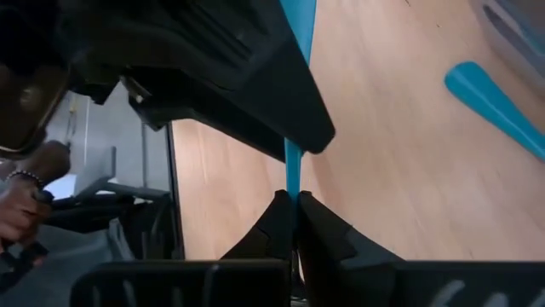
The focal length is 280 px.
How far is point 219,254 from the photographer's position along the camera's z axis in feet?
0.916

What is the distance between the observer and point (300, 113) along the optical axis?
0.304 ft

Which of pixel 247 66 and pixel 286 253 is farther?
pixel 247 66

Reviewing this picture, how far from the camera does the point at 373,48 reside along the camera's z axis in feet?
0.652

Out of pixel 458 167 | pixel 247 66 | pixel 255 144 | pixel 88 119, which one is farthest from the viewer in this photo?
pixel 88 119

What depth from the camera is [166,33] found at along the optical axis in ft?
0.247

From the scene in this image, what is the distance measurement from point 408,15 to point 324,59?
6.6 centimetres

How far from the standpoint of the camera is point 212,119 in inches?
5.03

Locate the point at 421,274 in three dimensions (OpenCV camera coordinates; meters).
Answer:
(0.020, 0.016, 0.036)

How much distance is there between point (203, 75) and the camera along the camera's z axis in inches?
3.36

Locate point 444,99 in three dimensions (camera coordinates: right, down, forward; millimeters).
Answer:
(103, -33, 163)

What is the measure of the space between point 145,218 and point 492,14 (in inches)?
34.36

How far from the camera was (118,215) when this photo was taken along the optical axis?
91.3 centimetres

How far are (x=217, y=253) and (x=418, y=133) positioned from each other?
21.6 centimetres

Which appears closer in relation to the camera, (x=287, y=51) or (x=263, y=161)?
(x=287, y=51)

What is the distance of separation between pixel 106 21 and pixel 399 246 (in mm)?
180

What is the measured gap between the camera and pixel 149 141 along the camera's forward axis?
2089 mm

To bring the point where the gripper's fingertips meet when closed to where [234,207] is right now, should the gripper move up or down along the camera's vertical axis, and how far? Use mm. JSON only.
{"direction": "down", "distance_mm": 34}

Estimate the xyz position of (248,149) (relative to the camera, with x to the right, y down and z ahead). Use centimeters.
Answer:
(-2.2, -0.5, 27.3)

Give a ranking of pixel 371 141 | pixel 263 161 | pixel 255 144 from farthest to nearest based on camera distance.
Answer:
pixel 263 161, pixel 371 141, pixel 255 144

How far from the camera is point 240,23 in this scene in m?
0.082

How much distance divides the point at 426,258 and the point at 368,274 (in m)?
0.137

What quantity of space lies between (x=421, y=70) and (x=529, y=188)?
3.39 inches

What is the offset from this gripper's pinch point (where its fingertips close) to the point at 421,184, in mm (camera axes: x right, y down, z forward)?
(79, 0, 56)

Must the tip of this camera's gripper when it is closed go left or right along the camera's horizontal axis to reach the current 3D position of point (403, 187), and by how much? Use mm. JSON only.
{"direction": "right", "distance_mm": 72}

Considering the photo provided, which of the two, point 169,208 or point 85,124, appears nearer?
point 169,208

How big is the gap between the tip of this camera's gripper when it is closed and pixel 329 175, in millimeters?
105
